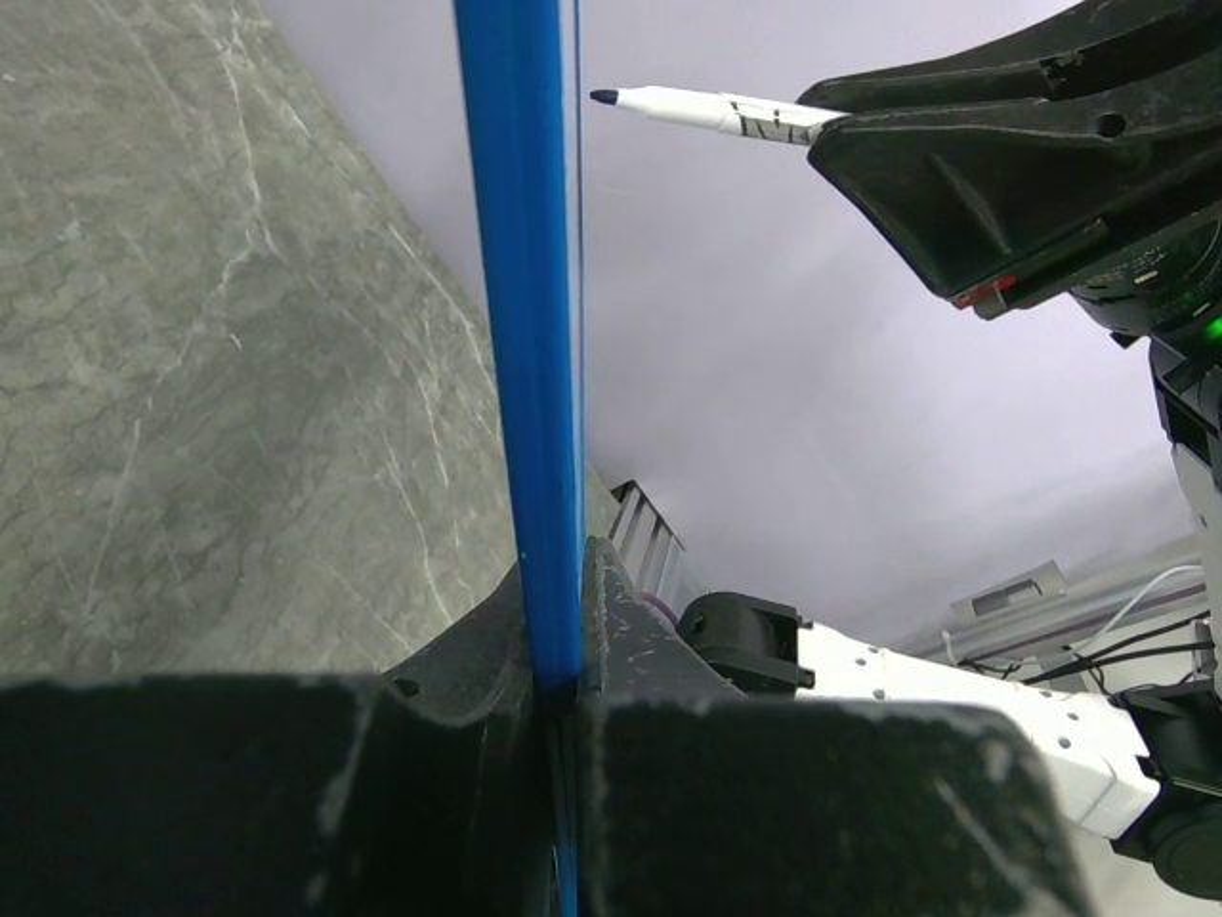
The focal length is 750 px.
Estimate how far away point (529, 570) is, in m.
0.078
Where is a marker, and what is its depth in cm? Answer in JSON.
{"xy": [722, 113], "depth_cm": 19.6}
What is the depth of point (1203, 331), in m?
0.297
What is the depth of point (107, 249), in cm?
35.7
